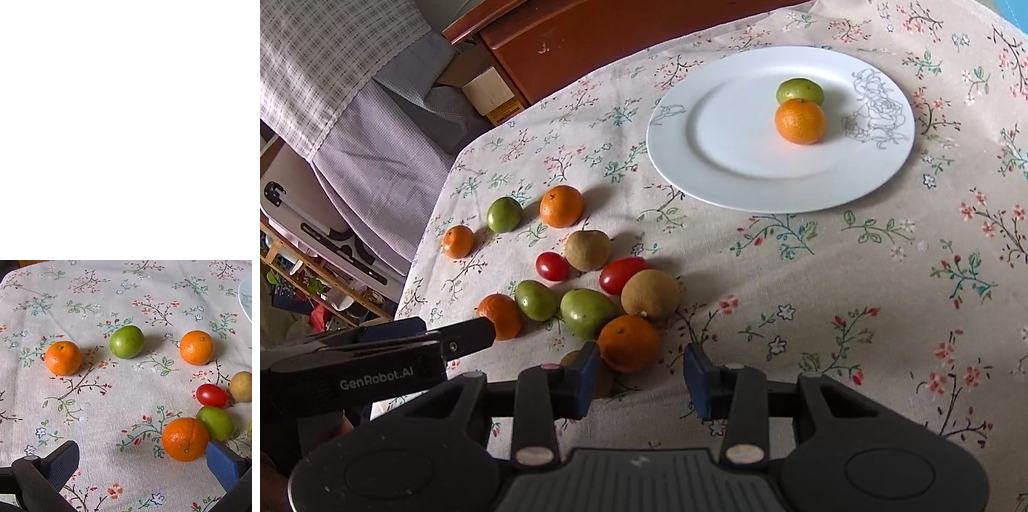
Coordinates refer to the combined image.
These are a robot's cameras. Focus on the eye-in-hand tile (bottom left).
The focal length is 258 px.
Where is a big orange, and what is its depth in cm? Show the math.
Position in the image: (185, 439)
Opposite edges: (161, 439), (209, 439)
Size in the image = 209 - 161 = 48 px
Real size ≈ 3.3 cm
Depth = focal length * real size / size in the image = 258 * 3.3 / 48 = 17.7 cm
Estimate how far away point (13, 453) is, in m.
0.176
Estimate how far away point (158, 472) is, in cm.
17.8
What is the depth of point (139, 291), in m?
0.311
